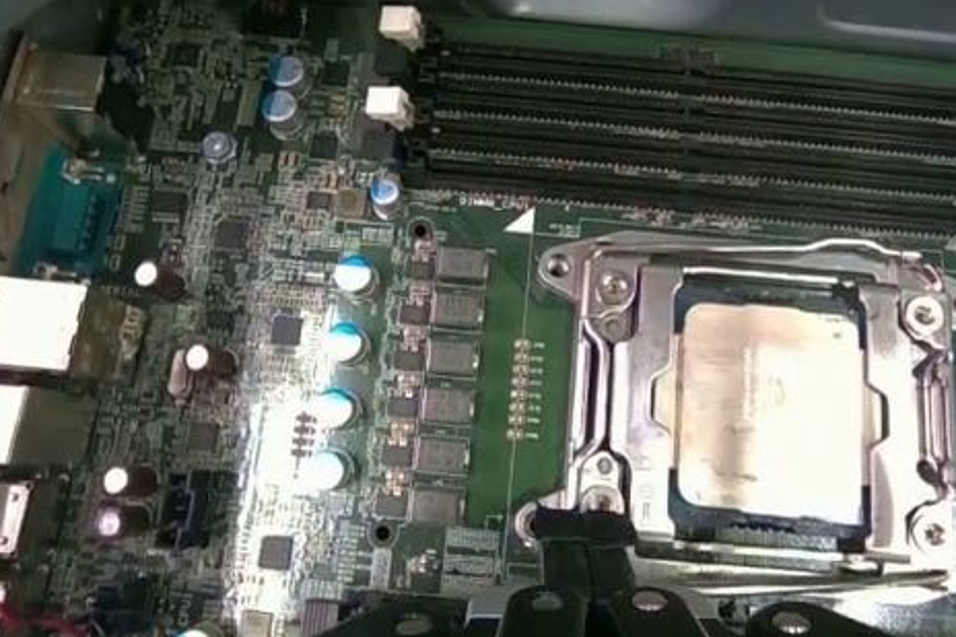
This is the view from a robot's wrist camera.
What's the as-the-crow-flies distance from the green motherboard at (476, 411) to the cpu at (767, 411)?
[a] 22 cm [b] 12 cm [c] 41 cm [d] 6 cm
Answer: d
